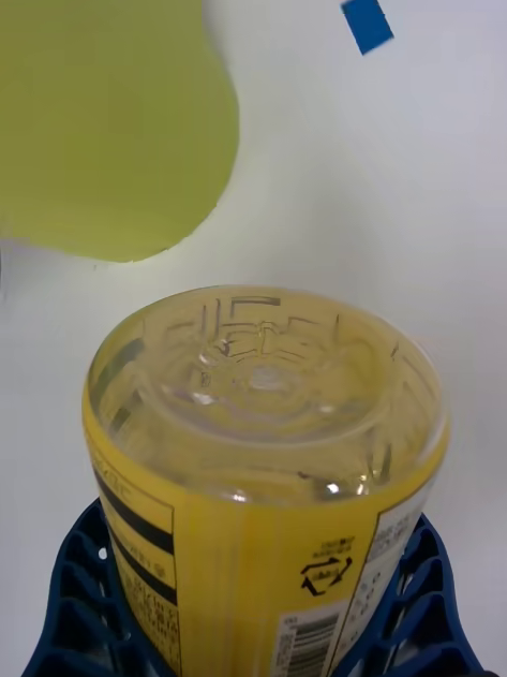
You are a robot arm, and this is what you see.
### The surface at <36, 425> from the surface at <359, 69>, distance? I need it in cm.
roughly 30.8 cm

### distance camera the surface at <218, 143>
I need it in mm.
Maybe 235 mm.

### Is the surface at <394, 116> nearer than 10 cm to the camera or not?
no

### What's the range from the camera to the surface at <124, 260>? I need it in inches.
I'd say 10.6 in.

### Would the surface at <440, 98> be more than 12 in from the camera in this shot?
no

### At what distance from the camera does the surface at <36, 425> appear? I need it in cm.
The camera is 29.1 cm from the surface at <36, 425>.

